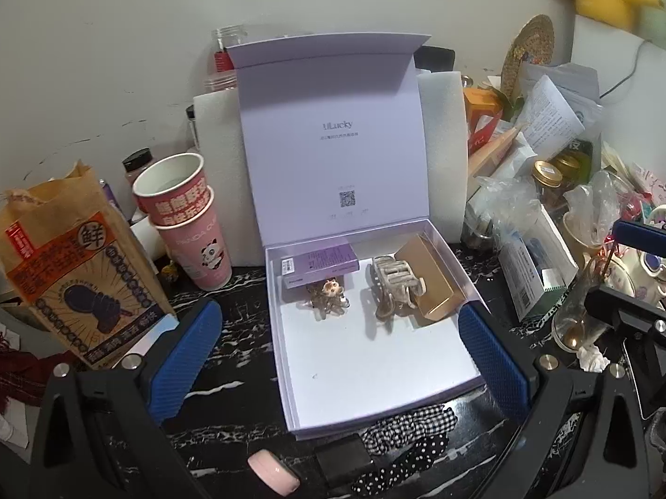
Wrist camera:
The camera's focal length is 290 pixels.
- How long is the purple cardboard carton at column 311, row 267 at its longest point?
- 9.0 cm
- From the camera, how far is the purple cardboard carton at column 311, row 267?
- 33.5 cm
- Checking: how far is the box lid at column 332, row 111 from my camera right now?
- 32.6 cm
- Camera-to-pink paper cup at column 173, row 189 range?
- 25.3 cm
